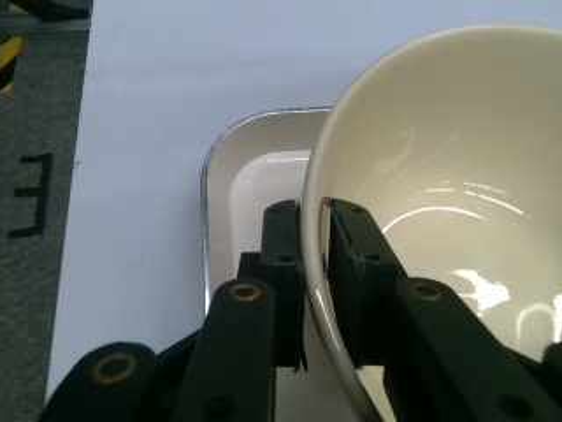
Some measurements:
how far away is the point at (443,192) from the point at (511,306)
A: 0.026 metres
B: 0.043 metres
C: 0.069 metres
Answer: B
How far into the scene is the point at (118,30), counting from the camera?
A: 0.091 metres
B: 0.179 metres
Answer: B
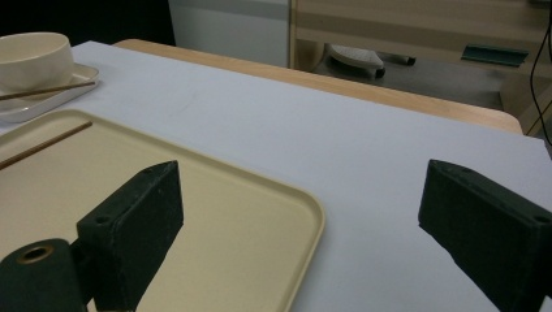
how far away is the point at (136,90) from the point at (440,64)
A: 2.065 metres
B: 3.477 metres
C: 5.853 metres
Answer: A
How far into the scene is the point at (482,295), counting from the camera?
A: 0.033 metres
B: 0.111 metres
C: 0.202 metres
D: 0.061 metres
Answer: C
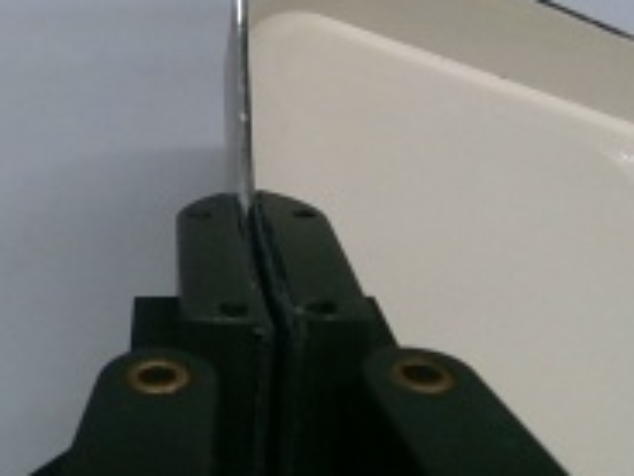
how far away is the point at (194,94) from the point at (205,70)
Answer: 0.009 metres
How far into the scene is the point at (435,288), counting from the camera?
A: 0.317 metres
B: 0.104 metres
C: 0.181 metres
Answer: C
